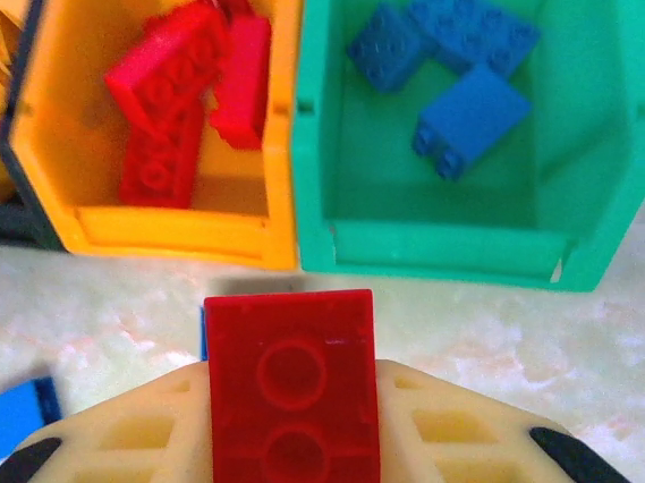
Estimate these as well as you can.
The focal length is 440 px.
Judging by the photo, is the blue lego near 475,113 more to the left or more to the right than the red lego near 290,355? Right.
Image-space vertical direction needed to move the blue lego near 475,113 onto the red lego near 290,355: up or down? Down.
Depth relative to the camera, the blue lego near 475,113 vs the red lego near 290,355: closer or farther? Farther.
